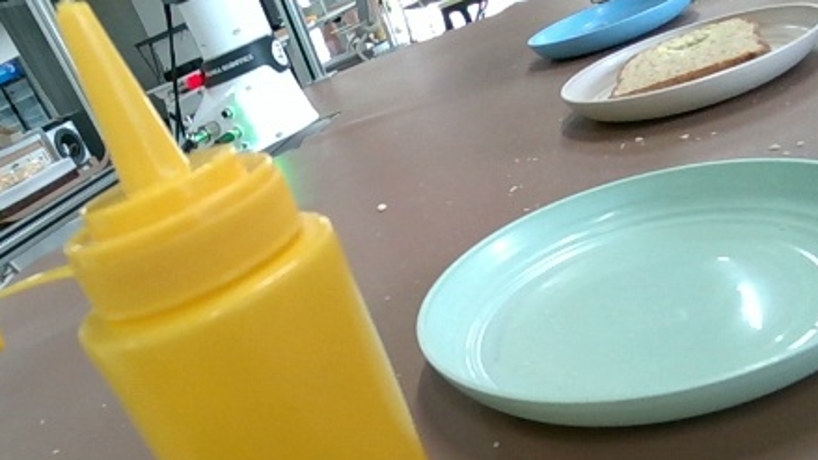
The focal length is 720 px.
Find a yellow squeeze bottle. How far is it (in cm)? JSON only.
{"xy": [230, 336], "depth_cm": 9.2}
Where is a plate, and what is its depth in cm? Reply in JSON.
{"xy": [595, 103], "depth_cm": 54.6}
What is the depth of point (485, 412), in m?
0.30
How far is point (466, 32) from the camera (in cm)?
145.1
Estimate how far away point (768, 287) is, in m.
0.29
